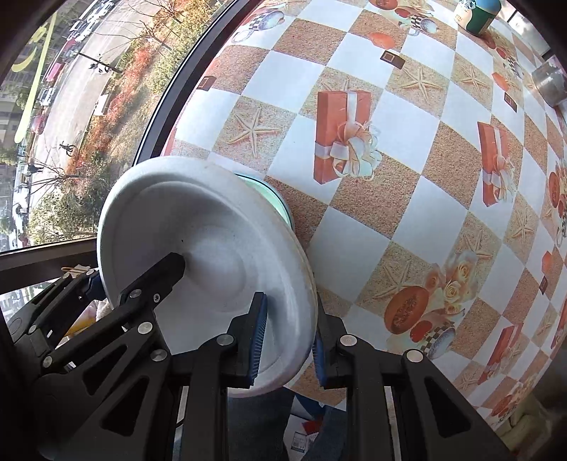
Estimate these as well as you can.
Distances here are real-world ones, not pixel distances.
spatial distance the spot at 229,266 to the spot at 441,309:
171 mm
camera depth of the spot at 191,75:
159 mm
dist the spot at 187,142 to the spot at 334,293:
182 mm
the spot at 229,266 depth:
129 mm
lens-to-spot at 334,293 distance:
163 mm
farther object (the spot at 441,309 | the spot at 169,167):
the spot at 441,309
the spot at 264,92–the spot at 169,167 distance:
130 mm
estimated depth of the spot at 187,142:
171 mm
